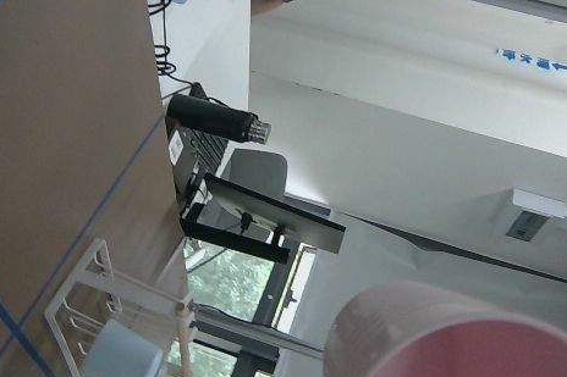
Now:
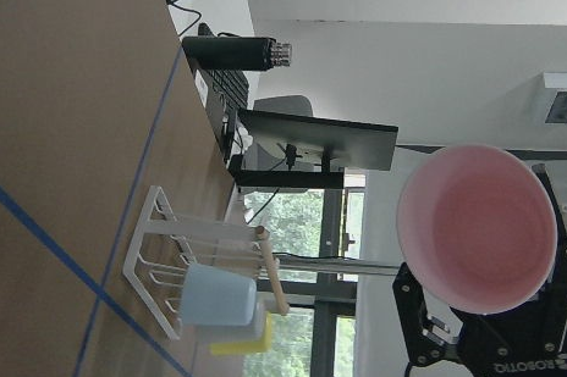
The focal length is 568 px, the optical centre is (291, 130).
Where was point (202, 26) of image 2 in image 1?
[195, 85]
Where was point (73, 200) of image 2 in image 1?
[13, 246]
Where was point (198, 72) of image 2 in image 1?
[176, 132]
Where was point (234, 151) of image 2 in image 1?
[196, 200]
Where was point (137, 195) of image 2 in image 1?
[78, 244]
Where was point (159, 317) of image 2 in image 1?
[67, 357]
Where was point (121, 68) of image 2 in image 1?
[93, 131]
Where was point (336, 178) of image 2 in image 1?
[282, 254]
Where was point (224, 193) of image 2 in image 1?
[170, 245]
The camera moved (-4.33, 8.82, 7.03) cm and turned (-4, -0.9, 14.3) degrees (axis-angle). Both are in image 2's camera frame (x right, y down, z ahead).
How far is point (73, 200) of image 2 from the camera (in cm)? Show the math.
In image 1: (13, 246)
Lens distortion: small
With the camera's turn undone = (13, 246) rotated by (4, 0.9, -14.3) degrees = (60, 267)
Shift in y = 267 − 200 = 67 px
Pixels from centre = 267 − 130 = 137 px
Depth = (focal length × move down − pixels from centre × move ahead) ÷ shift = (568 × 8.82 − 137 × 7.03) ÷ 67 = (5009.76 − 963.11) ÷ 67 = 4046.65 ÷ 67 = 60.4 cm
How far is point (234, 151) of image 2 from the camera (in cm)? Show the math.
In image 1: (196, 200)
Lens distortion: small
With the camera's turn undone = (196, 200) rotated by (4, 0.9, -14.3) degrees = (221, 180)
Shift in y = 180 − 151 = 29 px
Pixels from centre = 180 − 130 = 50 px
Depth = (focal length × move down − pixels from centre × move ahead) ÷ shift = (568 × 8.82 − 50 × 7.03) ÷ 29 = (5009.76 − 351.5) ÷ 29 = 4658.26 ÷ 29 = 160.6 cm
